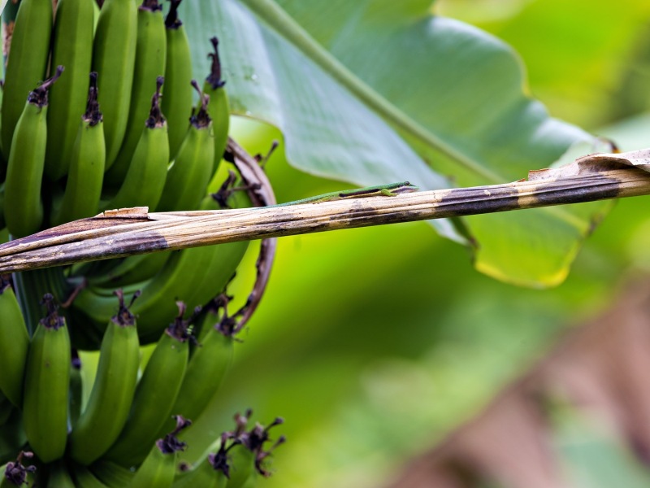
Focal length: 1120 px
Prompt: Depth estimate for the small green gecko located at (357, 193), please. Use a full sentence.
Response: The range from the camera to the small green gecko located at (357, 193) is 73.6 cm.

Prompt: Distance of the spot at (51, 279) relative to the spot at (191, 267)? Use a full sentence.
Response: The actual distance between the spot at (191, 267) and the spot at (51, 279) is close to 11.4 cm.

Prompt: The green banana located at (173, 282) is how far from the camera? Use a full sentence.
Response: The distance from the camera to the green banana located at (173, 282) is 92.8 cm.

Prompt: Camera distance of the spot at (58, 43)? Use a full sentence.
Response: From where the picture was taken, the spot at (58, 43) is about 87.1 cm away.

Prompt: Check: the spot at (51, 279) nearer than 200 cm to camera? (Y/N)
Response: Y

Prompt: Estimate how far from the lens the spot at (178, 98) is. Use a full sentence.
Response: Measured from the camera, the spot at (178, 98) is 94.2 cm away.

Prompt: What's the camera depth reading for the spot at (191, 267)? Use a full sentence.
Response: Along the camera's viewing axis, the spot at (191, 267) is 92.6 cm out.

Prompt: Next, the distance between the green banana located at (173, 282) and the small green gecko located at (357, 193). Use a full sentence.
Response: The direct distance between the green banana located at (173, 282) and the small green gecko located at (357, 193) works out to 25.1 cm.

